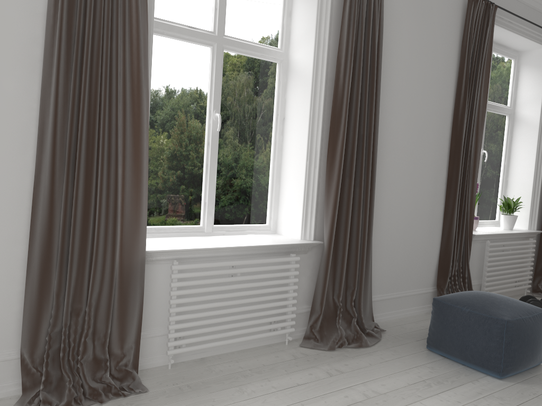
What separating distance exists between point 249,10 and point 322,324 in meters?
2.20

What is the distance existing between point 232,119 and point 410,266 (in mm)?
1928

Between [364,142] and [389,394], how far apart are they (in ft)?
5.26

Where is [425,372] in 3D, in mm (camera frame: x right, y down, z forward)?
(925, 1013, 2803)

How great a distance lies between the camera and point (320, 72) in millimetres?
3148

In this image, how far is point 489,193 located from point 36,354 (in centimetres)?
464

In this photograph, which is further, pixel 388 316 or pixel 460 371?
pixel 388 316

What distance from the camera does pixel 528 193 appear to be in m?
5.06

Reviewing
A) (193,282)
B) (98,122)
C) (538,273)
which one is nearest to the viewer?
(98,122)

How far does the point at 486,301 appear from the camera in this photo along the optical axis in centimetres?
296

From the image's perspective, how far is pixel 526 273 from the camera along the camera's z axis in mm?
4835

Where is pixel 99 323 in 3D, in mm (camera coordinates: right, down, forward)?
(-852, 597, 2327)

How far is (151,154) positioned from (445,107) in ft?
8.25

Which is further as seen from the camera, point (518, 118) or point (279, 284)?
point (518, 118)

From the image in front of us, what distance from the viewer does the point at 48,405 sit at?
6.86 feet

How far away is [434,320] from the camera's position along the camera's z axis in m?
3.10

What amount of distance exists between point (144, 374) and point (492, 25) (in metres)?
3.91

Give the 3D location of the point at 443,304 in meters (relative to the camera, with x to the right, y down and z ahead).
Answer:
(1.12, 0.66, 3.05)

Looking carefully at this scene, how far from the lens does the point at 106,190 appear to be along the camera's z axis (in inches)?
89.9

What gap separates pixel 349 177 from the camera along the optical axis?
10.4ft

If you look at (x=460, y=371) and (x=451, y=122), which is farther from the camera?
(x=451, y=122)

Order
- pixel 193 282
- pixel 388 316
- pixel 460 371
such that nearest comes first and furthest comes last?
pixel 193 282 → pixel 460 371 → pixel 388 316

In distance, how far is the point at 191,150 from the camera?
3043mm
